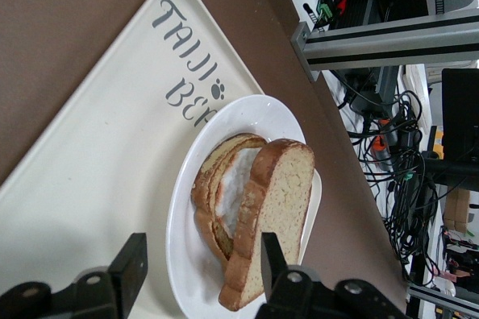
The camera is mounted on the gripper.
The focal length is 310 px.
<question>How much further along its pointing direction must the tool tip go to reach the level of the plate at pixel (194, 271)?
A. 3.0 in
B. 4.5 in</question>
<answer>B. 4.5 in</answer>
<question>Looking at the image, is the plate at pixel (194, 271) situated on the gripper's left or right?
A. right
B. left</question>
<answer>B. left</answer>
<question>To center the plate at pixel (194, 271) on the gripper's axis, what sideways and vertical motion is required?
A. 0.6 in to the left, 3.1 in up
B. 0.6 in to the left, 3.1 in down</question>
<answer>B. 0.6 in to the left, 3.1 in down</answer>
